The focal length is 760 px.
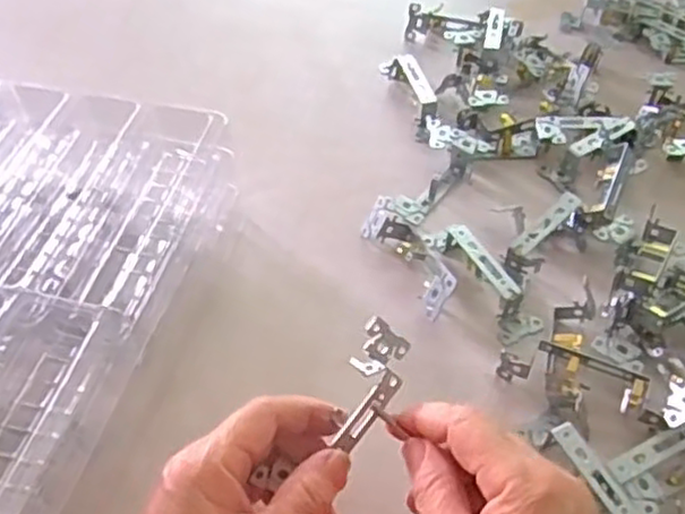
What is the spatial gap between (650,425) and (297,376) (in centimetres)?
21.7

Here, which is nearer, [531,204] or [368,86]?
[531,204]

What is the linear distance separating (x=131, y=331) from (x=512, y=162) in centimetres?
33.5

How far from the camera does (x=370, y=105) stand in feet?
2.16

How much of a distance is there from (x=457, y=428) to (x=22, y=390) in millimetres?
228

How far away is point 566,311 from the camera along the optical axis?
499 millimetres

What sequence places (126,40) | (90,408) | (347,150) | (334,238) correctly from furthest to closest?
(126,40), (347,150), (334,238), (90,408)

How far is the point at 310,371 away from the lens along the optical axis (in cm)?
49.5

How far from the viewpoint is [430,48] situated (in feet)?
2.36

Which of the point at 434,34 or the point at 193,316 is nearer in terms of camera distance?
the point at 193,316

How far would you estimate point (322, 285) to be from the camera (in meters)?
0.53

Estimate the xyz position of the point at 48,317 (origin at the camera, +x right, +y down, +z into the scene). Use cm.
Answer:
(-16.7, 3.4, 43.5)

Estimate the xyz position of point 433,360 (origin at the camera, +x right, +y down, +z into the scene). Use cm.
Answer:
(5.9, 6.8, 49.6)

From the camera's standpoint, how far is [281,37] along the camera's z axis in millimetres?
718

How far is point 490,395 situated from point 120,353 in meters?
0.22

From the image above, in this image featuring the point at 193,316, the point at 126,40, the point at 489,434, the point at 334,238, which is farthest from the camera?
the point at 126,40

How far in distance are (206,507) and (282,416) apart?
0.196ft

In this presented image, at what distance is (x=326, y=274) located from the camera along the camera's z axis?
0.54 meters

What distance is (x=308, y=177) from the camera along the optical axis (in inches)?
23.65

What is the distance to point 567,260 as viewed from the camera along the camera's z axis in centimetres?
54.6

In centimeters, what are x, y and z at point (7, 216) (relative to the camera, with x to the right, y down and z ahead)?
(-21.4, -2.6, 49.1)

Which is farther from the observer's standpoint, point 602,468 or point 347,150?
point 347,150

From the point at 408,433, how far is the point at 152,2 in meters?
0.56
